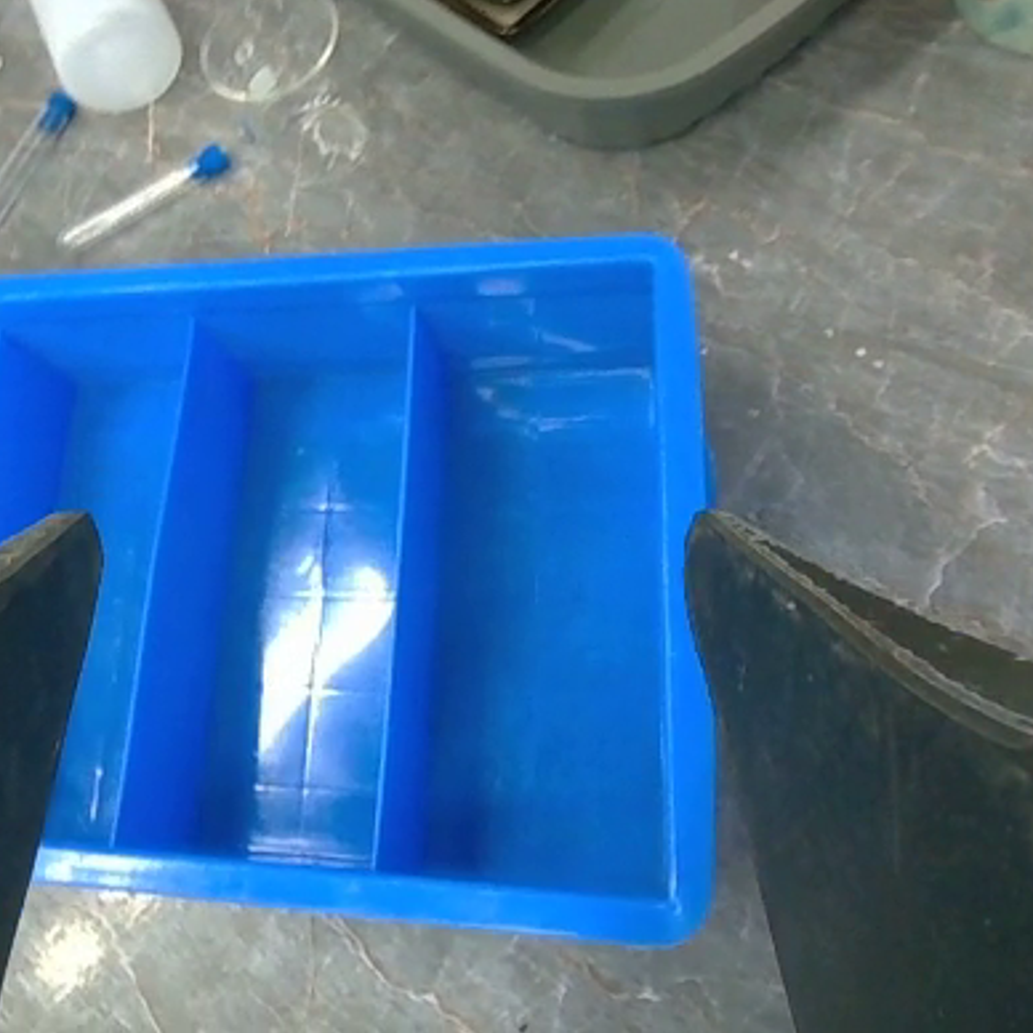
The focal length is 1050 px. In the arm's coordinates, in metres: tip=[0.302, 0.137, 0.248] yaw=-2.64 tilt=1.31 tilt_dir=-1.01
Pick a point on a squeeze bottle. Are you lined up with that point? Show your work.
Squeeze bottle: pixel (102, 22)
Where the gripper would land if lowered straight down: (547, 742)
Error right in the image: about -0.171 m
Error up in the image: about 0.304 m
Image right, in the arm's axes = (cos(yaw), sin(yaw)) = (cos(-2.64), sin(-2.64)) = (-0.877, -0.481)
Image up, in the arm's axes = (-sin(yaw), cos(yaw)) = (0.481, -0.877)
Move = error right * image right + error up * image up = -0.171 * (-0.877, -0.481) + 0.304 * (0.481, -0.877) = (0.296, -0.184) m
Target = tip + move = (0.302, 0.137) + (0.296, -0.184) = (0.598, -0.047) m
Distance to move = sqrt(0.296^2 + (-0.184)^2) = 0.349 m
Lined up (within 0.02 m)? 0.349 >= 0.02, so no
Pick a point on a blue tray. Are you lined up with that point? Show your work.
Blue tray: pixel (488, 741)
Where the gripper would land if lowered straight down: (547, 742)
Error right in the image: about -0.020 m
Error up in the image: about 0.001 m
Image right, in the arm's axes = (cos(yaw), sin(yaw)) = (cos(-2.64), sin(-2.64)) = (-0.877, -0.481)
Image up, in the arm's axes = (-sin(yaw), cos(yaw)) = (0.481, -0.877)
Move = error right * image right + error up * image up = -0.020 * (-0.877, -0.481) + 0.001 * (0.481, -0.877) = (0.018, 0.009) m
Target = tip + move = (0.302, 0.137) + (0.018, 0.009) = (0.320, 0.146) m
Distance to move = sqrt(0.018^2 + 0.009^2) = 0.02012 m
Lined up (within 0.02 m)? 0.02012 >= 0.02, so no
